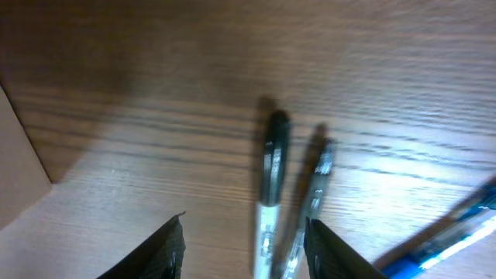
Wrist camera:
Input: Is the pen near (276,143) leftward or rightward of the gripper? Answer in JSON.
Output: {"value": "right"}
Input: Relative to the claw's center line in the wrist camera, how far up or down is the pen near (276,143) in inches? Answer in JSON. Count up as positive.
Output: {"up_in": 0.7}
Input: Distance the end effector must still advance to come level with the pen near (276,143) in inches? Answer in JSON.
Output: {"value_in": 1.5}
